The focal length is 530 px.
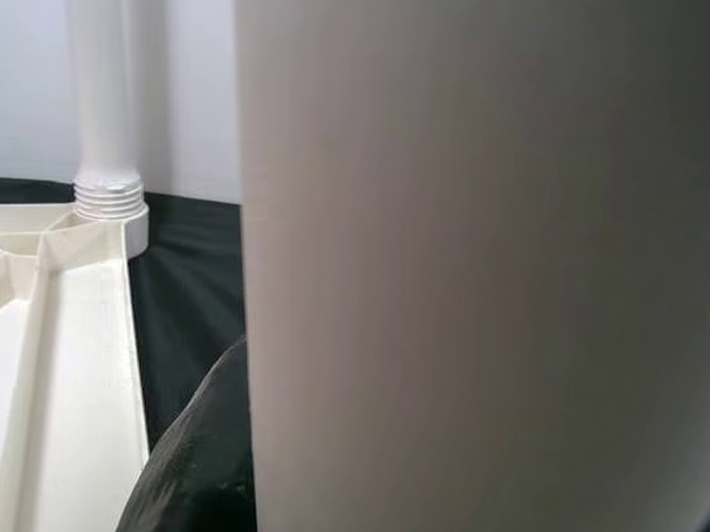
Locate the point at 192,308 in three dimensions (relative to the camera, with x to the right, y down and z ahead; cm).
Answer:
(-13.3, 3.5, 43.1)

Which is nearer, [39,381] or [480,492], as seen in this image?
[480,492]

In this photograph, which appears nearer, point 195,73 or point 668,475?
point 668,475

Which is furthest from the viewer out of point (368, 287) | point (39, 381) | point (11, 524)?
point (39, 381)

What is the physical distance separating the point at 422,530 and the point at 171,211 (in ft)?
1.622

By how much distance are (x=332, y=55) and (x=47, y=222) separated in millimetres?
482

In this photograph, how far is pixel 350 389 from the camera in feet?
0.190

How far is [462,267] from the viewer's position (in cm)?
5.1

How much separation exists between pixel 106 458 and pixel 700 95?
31.0 cm

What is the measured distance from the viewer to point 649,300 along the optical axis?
52mm

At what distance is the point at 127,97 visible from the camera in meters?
0.449

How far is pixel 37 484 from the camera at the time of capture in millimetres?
265

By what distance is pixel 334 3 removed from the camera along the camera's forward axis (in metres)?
0.047

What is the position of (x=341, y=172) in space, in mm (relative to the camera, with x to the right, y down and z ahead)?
(-1, -9, 52)

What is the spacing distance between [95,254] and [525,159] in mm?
460

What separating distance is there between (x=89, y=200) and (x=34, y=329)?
0.131 metres

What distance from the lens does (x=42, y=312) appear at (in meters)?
0.389

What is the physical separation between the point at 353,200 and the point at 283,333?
1.9cm

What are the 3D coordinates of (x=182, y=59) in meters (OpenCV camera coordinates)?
(-0.148, -0.177, 0.453)

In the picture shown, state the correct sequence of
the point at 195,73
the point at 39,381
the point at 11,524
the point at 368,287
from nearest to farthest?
the point at 368,287
the point at 11,524
the point at 39,381
the point at 195,73

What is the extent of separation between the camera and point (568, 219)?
0.049 metres

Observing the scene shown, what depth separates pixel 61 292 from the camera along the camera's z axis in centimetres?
41.1

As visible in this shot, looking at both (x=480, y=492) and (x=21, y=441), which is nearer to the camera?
(x=480, y=492)
